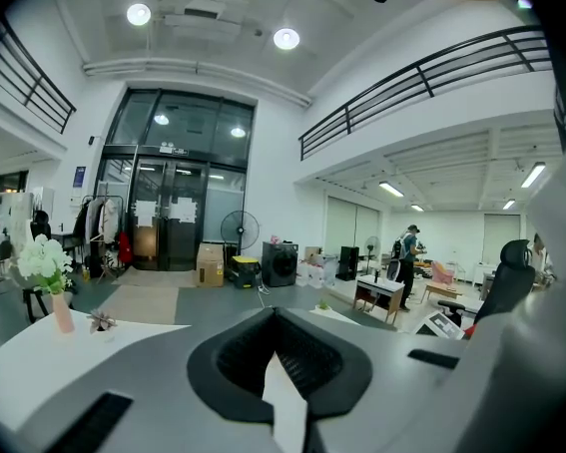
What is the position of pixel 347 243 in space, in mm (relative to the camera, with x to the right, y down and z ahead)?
(2582, 677, 5766)

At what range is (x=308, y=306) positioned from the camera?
7.857ft

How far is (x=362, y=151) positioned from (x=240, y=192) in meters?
3.043

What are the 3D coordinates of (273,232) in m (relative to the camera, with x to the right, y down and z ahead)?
(-0.270, 0.175, 4.080)

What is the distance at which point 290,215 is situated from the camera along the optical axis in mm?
4347

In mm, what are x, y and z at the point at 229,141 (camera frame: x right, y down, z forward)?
(-1484, -2426, 3820)

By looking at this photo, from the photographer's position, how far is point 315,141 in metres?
3.865

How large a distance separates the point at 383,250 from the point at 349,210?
10.107 feet

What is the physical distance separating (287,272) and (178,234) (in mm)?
2802

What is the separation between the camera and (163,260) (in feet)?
9.953

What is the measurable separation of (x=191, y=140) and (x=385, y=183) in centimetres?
507.2

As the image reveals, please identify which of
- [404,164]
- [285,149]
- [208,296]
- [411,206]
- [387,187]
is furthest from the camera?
[411,206]

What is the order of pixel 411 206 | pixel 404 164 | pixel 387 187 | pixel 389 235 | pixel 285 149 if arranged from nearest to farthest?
1. pixel 404 164
2. pixel 387 187
3. pixel 285 149
4. pixel 411 206
5. pixel 389 235

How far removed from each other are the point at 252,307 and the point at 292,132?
4.861 meters

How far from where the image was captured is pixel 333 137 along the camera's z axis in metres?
3.240

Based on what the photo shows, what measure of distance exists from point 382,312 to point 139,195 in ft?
18.920

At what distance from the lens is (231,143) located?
3849 millimetres

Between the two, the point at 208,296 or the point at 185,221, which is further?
the point at 185,221

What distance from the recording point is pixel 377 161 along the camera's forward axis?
2754mm

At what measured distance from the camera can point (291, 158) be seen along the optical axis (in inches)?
171.55

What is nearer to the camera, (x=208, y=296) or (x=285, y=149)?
(x=208, y=296)

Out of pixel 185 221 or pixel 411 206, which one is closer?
pixel 185 221

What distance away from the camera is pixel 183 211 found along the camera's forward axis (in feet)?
10.738
